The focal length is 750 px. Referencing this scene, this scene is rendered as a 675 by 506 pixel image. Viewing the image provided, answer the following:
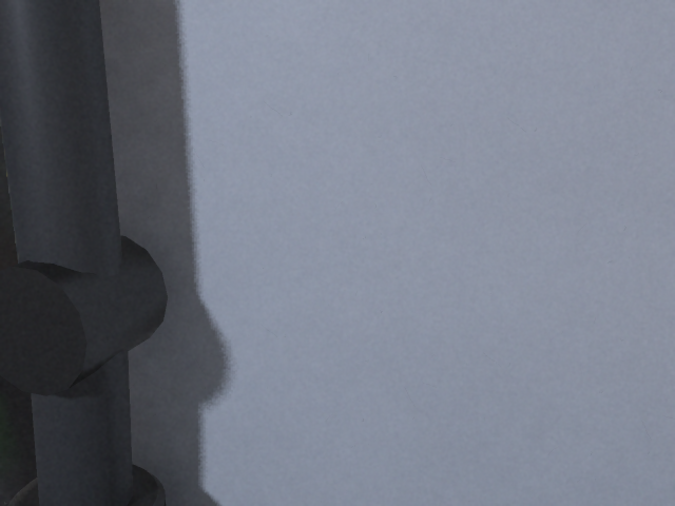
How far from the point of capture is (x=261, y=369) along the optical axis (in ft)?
1.36

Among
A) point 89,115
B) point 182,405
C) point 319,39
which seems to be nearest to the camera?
point 89,115

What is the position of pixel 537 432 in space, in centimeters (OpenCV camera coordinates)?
(10.3, 9.3, 38.6)

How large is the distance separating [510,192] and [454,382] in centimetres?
10.4

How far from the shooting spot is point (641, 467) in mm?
378

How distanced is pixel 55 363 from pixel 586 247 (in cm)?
25.3

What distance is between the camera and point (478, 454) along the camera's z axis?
397 mm

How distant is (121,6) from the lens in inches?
14.91

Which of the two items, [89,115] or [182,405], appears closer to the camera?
[89,115]

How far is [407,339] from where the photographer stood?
39.0cm

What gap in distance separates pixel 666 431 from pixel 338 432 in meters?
0.17

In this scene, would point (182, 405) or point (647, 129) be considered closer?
point (647, 129)

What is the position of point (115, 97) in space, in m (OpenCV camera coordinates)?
(-0.116, -0.081, 0.392)

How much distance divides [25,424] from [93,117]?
29.7 centimetres

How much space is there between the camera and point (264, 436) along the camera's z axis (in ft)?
1.39

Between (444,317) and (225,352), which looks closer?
(444,317)

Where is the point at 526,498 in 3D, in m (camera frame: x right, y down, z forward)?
(0.100, 0.130, 0.397)

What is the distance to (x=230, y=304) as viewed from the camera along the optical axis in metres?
0.41

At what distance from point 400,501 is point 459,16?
257mm

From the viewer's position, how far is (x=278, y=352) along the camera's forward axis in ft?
1.34

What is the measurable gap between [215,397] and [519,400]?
0.549ft

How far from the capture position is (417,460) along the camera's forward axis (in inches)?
15.99

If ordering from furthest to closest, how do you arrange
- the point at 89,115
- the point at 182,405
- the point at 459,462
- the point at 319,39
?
the point at 182,405 → the point at 459,462 → the point at 319,39 → the point at 89,115
